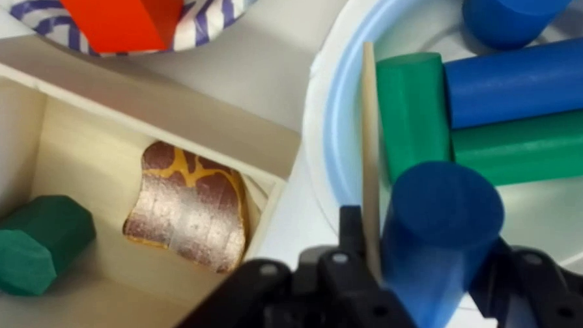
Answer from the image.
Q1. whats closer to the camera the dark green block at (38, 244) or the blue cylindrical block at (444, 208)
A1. blue cylindrical block

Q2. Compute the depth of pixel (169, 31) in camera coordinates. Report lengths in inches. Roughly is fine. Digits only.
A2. 8

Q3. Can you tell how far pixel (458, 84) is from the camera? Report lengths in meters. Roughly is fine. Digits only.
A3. 0.20

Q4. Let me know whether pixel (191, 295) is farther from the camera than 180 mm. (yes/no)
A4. yes

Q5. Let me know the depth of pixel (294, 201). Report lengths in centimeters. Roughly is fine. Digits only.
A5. 26

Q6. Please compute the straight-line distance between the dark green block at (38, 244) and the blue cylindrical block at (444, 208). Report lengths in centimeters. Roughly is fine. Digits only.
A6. 20

